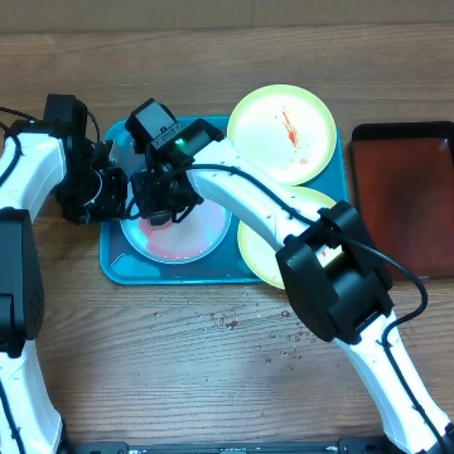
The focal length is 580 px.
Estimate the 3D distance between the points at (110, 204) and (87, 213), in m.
0.038
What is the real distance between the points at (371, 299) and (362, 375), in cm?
11.4
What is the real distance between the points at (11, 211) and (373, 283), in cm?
35.8
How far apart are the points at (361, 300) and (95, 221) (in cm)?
44.1
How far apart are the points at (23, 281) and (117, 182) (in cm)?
35.9
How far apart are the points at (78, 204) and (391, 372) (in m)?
0.473
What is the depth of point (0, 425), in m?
0.626
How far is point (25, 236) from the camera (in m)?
0.514
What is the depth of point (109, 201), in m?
0.843
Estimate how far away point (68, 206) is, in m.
0.868
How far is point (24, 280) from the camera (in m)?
0.512
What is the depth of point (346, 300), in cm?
57.3
